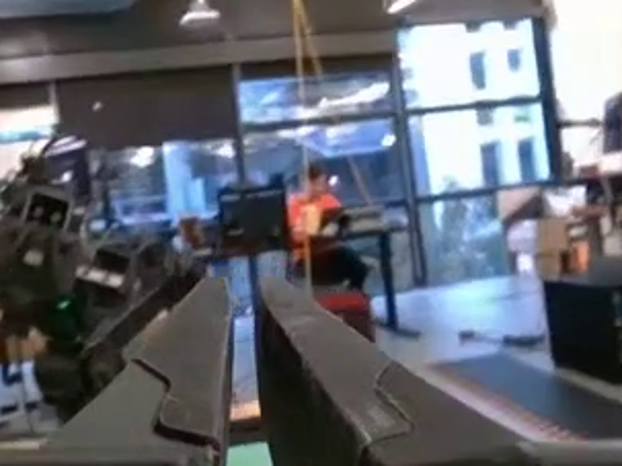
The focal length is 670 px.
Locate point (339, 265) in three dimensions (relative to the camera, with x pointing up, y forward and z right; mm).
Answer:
(-207, 4480, 165)

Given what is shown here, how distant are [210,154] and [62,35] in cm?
131.9

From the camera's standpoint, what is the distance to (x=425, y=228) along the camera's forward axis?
5.231m

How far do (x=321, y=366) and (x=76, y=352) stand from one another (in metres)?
0.683

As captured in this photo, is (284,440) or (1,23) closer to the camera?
(284,440)

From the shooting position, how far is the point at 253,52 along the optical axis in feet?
15.698

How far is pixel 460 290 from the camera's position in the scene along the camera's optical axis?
5.489m

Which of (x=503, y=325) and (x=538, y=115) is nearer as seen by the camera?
(x=503, y=325)

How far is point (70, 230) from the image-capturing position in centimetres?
62.2

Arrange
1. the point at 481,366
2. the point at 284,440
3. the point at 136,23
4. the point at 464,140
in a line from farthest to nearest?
the point at 464,140 > the point at 136,23 > the point at 481,366 > the point at 284,440

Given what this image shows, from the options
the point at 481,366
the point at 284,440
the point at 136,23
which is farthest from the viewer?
the point at 136,23

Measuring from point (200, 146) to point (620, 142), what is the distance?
2.588 m

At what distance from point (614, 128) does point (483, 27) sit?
152.1 cm

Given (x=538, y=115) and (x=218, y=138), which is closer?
(x=218, y=138)

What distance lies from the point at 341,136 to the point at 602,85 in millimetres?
1909

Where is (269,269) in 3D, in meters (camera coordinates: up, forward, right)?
(-0.222, 4.164, -0.266)

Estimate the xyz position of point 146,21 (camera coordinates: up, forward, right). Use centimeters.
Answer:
(148.7, 453.6, -115.0)

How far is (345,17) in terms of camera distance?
4994 mm

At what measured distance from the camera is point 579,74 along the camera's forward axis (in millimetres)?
5242

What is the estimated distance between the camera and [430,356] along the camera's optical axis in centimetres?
400.2

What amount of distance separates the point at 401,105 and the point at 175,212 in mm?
1860

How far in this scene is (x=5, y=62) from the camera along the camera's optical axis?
13.925ft

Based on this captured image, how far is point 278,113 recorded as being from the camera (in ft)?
15.944
